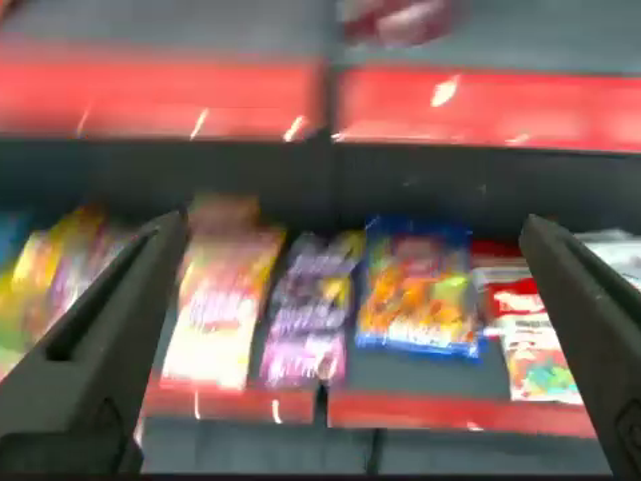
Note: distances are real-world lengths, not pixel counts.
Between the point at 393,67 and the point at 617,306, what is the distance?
0.608ft

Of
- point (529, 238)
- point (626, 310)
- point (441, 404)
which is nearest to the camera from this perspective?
point (626, 310)

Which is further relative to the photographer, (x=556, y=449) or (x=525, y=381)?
(x=556, y=449)

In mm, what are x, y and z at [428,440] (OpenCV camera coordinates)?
(226, 420, 888)

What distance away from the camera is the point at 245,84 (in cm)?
24.8

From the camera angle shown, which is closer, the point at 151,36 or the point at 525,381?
the point at 151,36

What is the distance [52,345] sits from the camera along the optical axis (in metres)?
0.078

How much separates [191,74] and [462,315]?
1.534ft

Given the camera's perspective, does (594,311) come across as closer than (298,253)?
Yes

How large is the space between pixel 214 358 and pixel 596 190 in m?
0.618

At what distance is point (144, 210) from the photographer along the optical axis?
0.736 metres

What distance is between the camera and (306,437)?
895 mm

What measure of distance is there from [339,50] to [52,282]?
1.976 ft

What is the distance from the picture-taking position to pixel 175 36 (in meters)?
0.262

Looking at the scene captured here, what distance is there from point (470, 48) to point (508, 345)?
434 millimetres

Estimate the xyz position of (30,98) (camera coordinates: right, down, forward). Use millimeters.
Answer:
(-177, -87, 264)

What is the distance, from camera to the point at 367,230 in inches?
26.89

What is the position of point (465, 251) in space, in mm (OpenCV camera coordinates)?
(224, 19, 659)

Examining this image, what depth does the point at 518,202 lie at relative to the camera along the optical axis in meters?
0.680

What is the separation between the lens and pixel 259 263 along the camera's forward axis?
64.6cm

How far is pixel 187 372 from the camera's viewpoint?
550mm

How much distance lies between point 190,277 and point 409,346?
319mm

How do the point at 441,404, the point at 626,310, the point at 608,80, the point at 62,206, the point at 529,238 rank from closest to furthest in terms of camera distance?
the point at 626,310 < the point at 529,238 < the point at 608,80 < the point at 441,404 < the point at 62,206
